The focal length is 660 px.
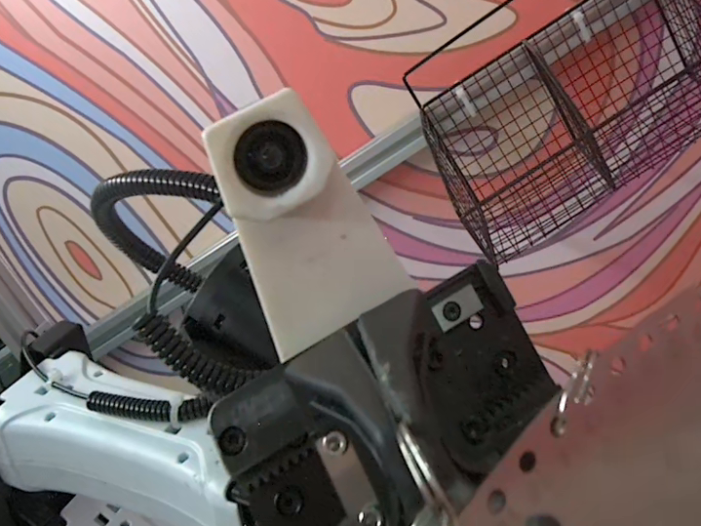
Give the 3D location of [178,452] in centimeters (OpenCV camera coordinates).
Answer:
(-8.5, 8.9, 37.0)

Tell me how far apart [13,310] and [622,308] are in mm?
654

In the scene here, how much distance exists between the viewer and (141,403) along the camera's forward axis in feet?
1.289

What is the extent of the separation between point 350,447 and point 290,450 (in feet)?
0.093

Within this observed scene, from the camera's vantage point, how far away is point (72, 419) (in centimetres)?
40.1

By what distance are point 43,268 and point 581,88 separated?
0.597m

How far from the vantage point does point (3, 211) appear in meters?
0.752

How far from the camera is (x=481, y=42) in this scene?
0.617 meters

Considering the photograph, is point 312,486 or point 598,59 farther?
point 598,59

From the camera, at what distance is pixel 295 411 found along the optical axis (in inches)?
7.90

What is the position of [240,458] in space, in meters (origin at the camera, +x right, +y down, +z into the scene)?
(-0.029, 0.051, 0.201)

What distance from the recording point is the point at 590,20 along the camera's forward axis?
571mm

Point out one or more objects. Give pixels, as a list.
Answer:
- plate (685,436)

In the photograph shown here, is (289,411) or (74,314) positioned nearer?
(289,411)

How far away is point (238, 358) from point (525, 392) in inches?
4.96

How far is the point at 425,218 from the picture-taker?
0.686 meters

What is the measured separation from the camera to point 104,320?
76.6 cm

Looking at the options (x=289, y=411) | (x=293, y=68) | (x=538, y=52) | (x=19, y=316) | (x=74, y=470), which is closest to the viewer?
(x=289, y=411)
